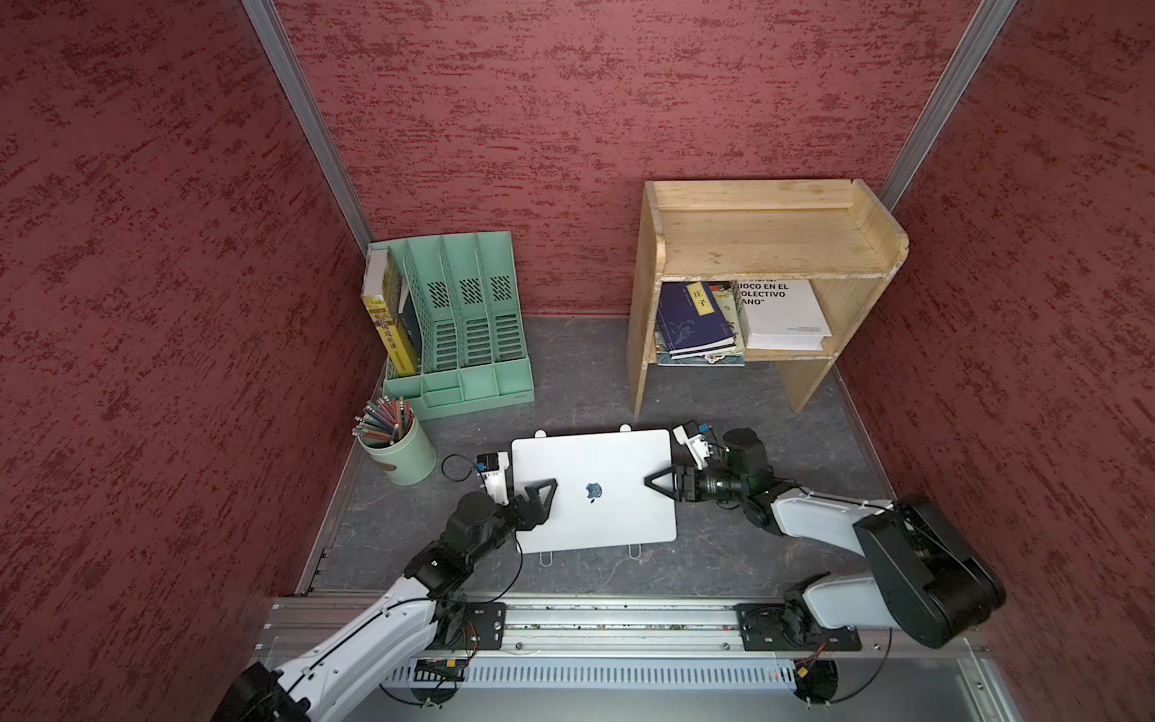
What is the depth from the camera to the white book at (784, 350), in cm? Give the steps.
Edges: (746, 350), (821, 350)
True size ≈ 15.1 cm
Size in pixels = 821 − 746 = 75 px
Focal length ≈ 440 px
Depth = focal length × true size ÷ size in pixels = 440 × 15.1 ÷ 75 = 88.6 cm
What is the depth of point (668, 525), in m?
0.829
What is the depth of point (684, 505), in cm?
89.9
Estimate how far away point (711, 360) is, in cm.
86.1
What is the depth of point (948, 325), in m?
0.826
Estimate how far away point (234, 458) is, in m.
0.686
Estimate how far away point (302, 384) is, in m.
0.847
